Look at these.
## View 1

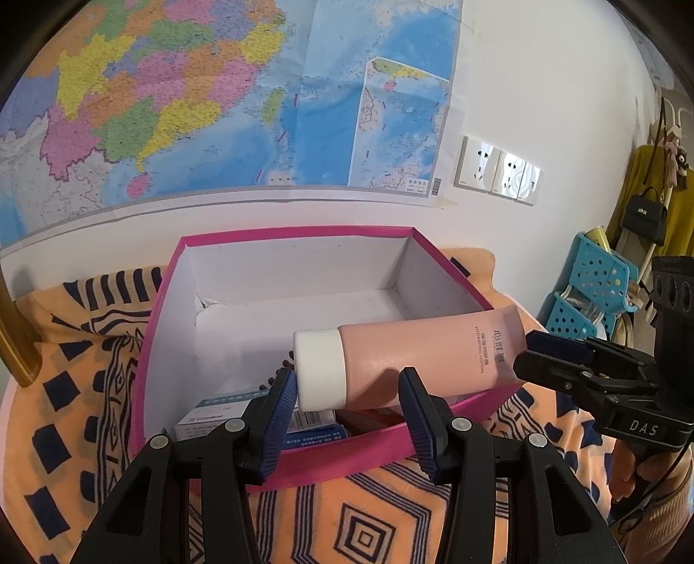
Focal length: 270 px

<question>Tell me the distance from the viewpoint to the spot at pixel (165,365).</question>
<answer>17.3 cm</answer>
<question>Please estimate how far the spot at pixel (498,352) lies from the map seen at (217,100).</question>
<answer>35.8 cm</answer>
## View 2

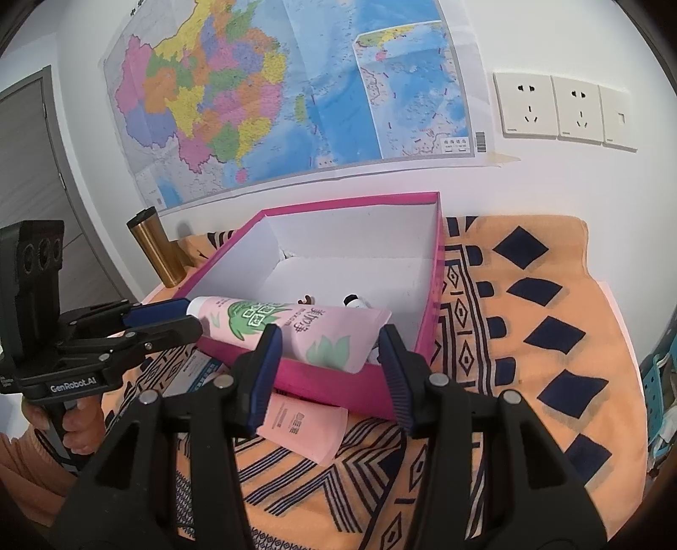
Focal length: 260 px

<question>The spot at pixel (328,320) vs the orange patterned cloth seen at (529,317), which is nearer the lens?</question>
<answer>the spot at pixel (328,320)</answer>
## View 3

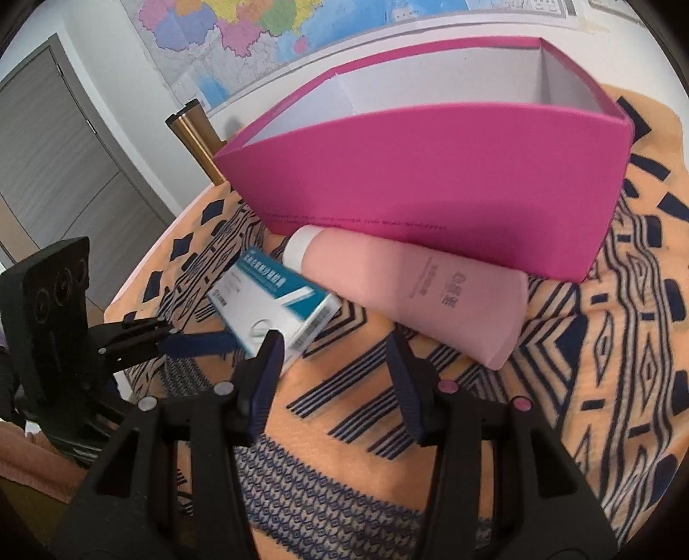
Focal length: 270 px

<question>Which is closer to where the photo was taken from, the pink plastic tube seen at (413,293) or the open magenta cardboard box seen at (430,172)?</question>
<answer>the open magenta cardboard box</answer>
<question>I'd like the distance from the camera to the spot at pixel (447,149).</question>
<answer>10.1 cm</answer>
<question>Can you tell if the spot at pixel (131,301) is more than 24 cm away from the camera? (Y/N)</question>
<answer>Y</answer>
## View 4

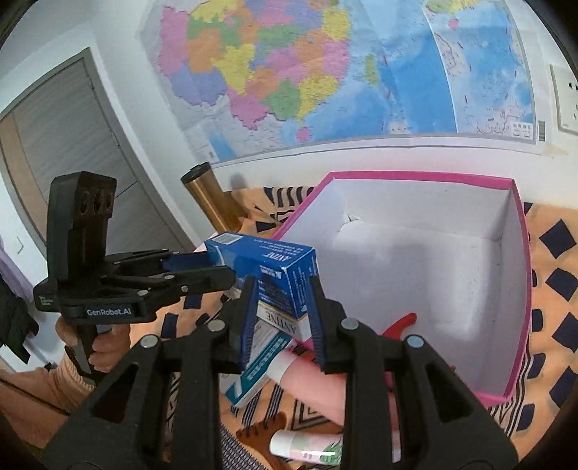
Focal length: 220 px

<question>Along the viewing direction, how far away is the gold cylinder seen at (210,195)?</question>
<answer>51.7 cm</answer>
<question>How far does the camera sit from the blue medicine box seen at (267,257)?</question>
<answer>13.3 cm</answer>
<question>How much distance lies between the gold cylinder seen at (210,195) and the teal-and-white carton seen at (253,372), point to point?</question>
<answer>40.7 cm</answer>
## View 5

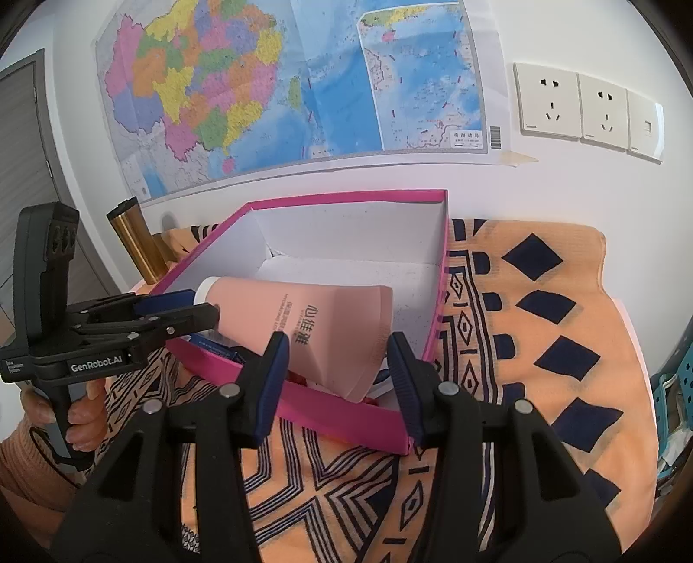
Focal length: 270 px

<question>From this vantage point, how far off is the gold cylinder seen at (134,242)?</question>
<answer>45.3 cm</answer>
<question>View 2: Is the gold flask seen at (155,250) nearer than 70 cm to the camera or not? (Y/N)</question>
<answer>Y</answer>
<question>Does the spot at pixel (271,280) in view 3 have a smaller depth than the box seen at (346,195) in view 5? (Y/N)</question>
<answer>Y</answer>
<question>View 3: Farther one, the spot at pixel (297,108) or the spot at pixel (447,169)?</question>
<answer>the spot at pixel (297,108)</answer>
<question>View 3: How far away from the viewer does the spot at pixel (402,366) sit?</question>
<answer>9.2 cm</answer>
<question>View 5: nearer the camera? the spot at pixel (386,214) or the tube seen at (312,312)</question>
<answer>the tube seen at (312,312)</answer>
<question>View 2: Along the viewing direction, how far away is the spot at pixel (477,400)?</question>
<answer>6.6 cm</answer>
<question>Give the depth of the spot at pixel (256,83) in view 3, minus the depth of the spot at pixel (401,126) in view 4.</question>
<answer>16.8 cm</answer>
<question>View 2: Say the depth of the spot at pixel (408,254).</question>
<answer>37.0 cm</answer>
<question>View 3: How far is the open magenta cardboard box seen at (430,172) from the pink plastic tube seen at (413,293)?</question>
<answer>6.6 cm</answer>
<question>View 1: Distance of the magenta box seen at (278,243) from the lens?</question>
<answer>29.5 cm</answer>
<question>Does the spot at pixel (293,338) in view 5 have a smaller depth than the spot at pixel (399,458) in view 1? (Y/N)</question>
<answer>Y</answer>
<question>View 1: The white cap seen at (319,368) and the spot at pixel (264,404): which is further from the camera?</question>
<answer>the white cap seen at (319,368)</answer>
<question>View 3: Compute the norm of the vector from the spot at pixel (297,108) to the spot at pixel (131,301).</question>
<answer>39.5 cm</answer>
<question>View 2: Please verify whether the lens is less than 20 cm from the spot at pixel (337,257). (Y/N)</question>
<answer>N</answer>
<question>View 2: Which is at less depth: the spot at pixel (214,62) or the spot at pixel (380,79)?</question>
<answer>the spot at pixel (380,79)</answer>
